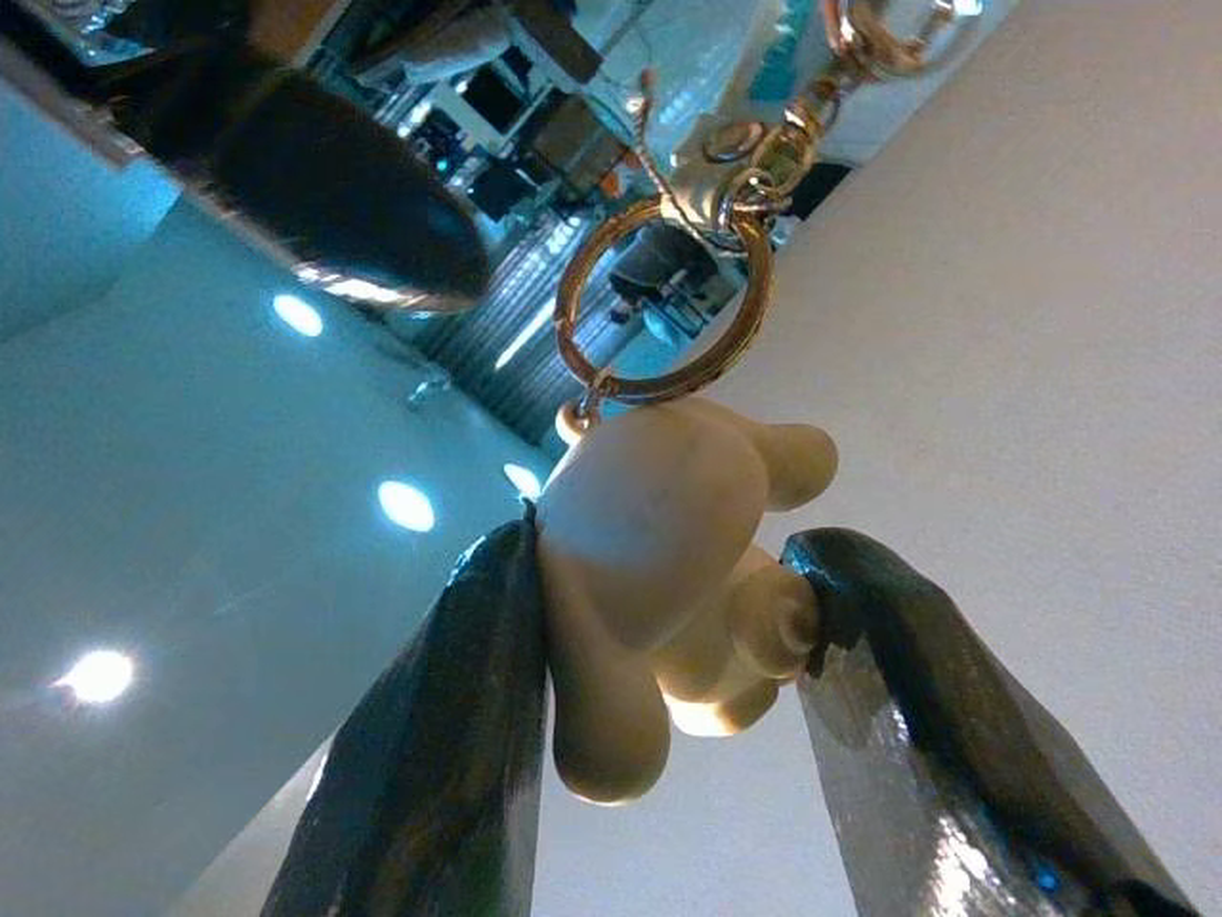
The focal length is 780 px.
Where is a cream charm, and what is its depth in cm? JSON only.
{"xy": [659, 575], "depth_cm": 8.5}
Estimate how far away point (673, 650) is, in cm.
8.9
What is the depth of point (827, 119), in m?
0.098
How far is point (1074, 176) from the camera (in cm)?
51.9
